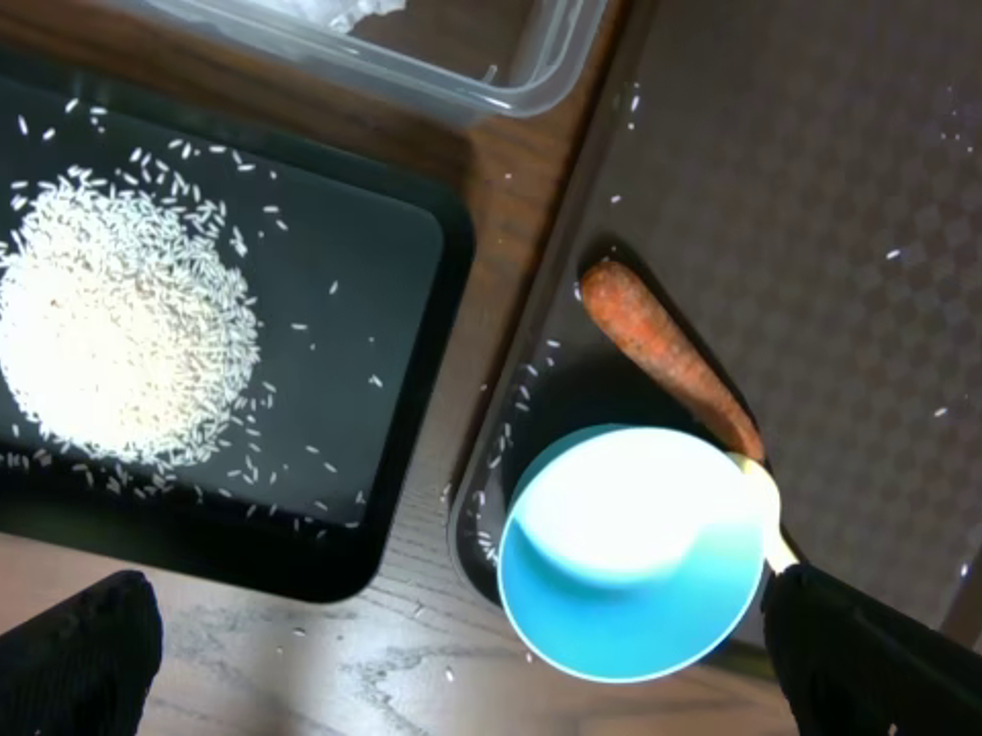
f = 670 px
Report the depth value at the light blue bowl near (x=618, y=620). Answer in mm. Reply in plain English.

I'd estimate 328 mm.

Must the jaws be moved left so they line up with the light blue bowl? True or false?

false

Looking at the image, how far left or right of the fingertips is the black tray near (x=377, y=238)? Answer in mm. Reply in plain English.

Looks like 36 mm left.

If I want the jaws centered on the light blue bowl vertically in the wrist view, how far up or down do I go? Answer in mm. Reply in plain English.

A correction of 184 mm down.

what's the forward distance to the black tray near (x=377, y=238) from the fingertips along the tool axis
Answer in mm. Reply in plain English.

223 mm.

